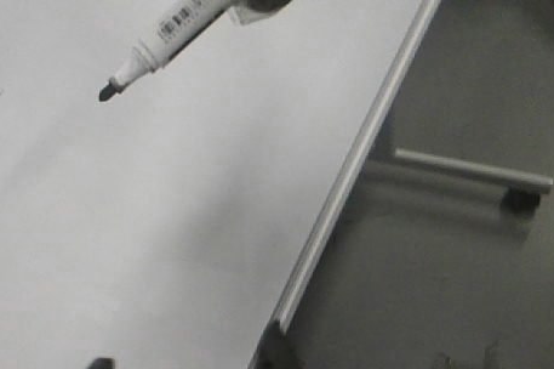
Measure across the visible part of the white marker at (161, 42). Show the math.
True span ~ 1.3 cm
Endpoints: (149, 29), (173, 56)
Span in pixels = sqrt((173 - 149)**2 + (56 - 29)**2) = 36 px
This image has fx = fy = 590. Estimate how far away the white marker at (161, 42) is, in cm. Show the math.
Distance from the camera = focal length * true span / span in pixels = 590 * 1.3 / 36 = 21.3 cm
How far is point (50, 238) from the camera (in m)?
0.34
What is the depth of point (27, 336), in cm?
33.5
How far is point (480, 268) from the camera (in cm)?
115.7
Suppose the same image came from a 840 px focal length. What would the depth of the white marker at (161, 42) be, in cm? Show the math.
Distance from the camera = focal length * true span / span in pixels = 840 * 1.3 / 36 = 30.3 cm
